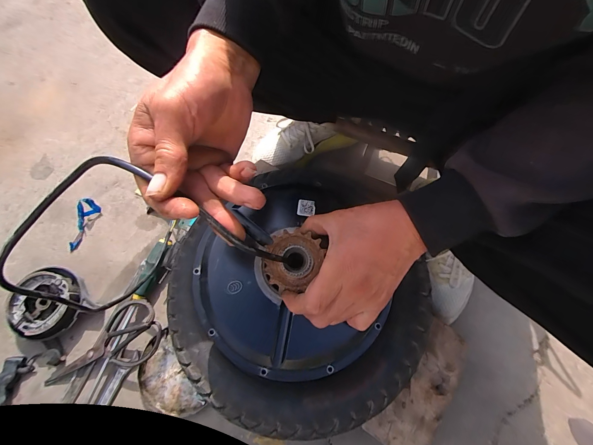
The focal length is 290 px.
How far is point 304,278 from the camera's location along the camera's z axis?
28.1cm

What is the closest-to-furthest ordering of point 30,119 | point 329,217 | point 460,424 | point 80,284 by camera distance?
point 329,217 → point 460,424 → point 80,284 → point 30,119

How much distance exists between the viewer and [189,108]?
0.19 metres

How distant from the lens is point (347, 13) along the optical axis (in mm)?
253

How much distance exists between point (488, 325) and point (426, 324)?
0.775 feet

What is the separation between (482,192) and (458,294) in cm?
33.9

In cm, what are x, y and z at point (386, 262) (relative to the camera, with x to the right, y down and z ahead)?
(7.9, 3.5, 25.5)

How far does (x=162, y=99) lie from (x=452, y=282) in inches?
19.51

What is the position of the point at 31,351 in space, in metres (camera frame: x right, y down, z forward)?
(-0.458, 0.223, 0.498)

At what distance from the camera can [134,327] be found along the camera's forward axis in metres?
0.50

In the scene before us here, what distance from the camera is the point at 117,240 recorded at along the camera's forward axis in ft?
1.91

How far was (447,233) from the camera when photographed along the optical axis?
0.26m

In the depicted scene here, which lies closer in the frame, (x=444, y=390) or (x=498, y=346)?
(x=444, y=390)

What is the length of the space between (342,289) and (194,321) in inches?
9.13

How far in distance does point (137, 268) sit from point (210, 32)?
1.550 feet

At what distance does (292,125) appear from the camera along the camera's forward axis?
577 mm

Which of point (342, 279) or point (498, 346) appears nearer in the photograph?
point (342, 279)

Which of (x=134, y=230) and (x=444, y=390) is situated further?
(x=134, y=230)

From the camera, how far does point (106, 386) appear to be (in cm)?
49.2

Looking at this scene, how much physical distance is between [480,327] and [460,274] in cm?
12.8

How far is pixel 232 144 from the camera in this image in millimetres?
250

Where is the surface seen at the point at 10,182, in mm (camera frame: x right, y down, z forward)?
(-619, -87, 621)

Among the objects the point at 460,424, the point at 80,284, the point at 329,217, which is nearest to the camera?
the point at 329,217
